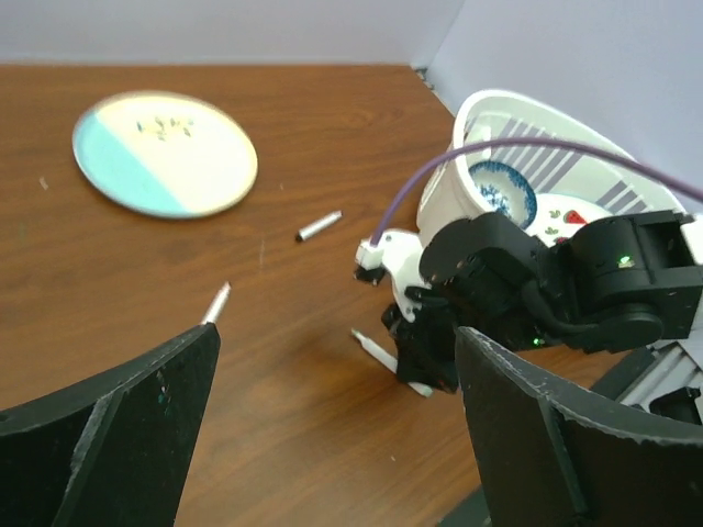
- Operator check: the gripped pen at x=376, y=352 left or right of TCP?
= right
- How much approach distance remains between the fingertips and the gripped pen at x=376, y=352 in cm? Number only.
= 17.2
